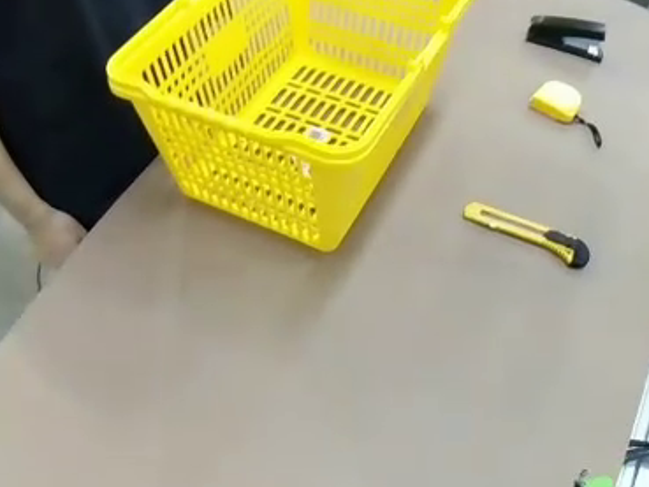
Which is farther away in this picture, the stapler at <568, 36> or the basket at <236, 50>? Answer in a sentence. Between the stapler at <568, 36> and the basket at <236, 50>, the object deeper in the scene is the stapler.
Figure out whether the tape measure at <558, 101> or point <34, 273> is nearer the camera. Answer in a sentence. Between point <34, 273> and the tape measure at <558, 101>, the one more in the foreground is the tape measure at <558, 101>.
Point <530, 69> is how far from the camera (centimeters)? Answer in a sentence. Point <530, 69> is at a depth of 84.8 cm.
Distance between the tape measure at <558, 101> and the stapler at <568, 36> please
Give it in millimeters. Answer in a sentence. Measured point to point, the tape measure at <558, 101> and the stapler at <568, 36> are 163 mm apart.
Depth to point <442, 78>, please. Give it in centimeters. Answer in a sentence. From the lens, point <442, 78> is about 82.5 cm away.
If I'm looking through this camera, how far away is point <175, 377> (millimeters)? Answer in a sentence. In camera coordinates, point <175, 377> has a depth of 573 mm.
